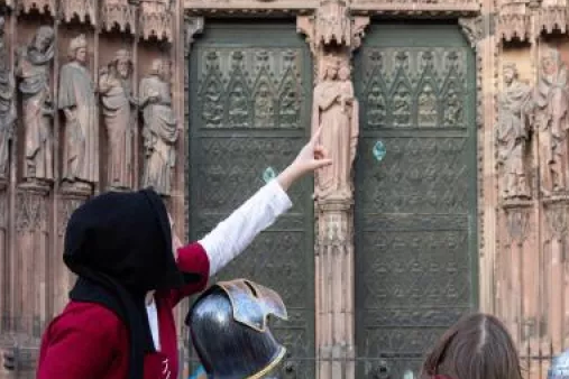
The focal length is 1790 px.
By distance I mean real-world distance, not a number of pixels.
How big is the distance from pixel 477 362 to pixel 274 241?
1515cm

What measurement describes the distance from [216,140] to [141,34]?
5.00ft

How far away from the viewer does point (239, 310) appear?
5.17 m

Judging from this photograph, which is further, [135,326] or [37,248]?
[37,248]

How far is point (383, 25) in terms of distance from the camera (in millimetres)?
20737

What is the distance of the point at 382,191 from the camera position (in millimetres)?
20450

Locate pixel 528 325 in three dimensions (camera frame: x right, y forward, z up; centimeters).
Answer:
(271, 1980, -151)

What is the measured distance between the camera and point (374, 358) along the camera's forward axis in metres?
19.2

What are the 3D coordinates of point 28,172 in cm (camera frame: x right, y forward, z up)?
(-267, 1876, 18)

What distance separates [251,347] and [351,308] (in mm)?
14710

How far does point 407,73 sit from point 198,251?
15.2m

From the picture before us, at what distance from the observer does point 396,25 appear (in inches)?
817

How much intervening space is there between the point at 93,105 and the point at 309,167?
44.4 feet

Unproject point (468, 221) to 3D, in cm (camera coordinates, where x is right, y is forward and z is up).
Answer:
(211, 2045, -37)

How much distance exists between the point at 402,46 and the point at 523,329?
3582mm

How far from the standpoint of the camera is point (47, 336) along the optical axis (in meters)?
5.11

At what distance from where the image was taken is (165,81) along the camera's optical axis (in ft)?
65.7

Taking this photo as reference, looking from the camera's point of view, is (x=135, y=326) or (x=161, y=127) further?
(x=161, y=127)

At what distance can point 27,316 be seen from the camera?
18.8 meters

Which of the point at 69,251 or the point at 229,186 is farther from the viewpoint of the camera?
the point at 229,186

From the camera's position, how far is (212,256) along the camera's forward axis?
5.74 metres
